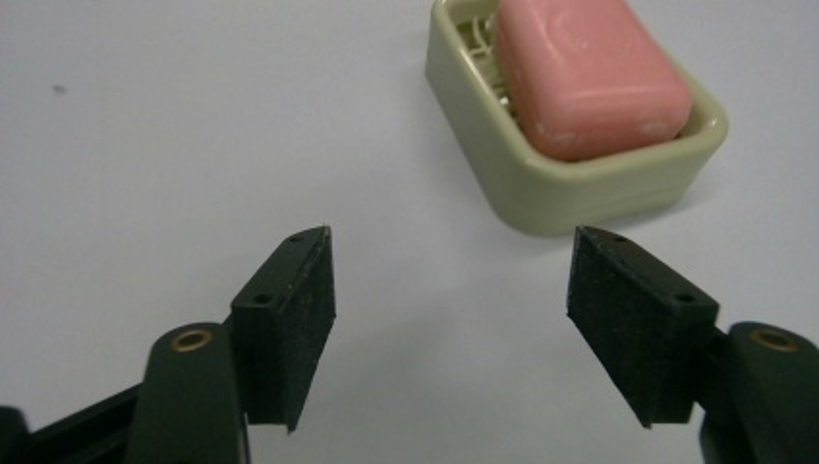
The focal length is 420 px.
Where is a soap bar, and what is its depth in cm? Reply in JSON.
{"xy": [595, 84], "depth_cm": 13.9}
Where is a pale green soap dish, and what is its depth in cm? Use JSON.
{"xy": [549, 196], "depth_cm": 14.1}
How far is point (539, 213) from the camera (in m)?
0.148
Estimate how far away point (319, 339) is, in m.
0.089
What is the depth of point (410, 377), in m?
0.132
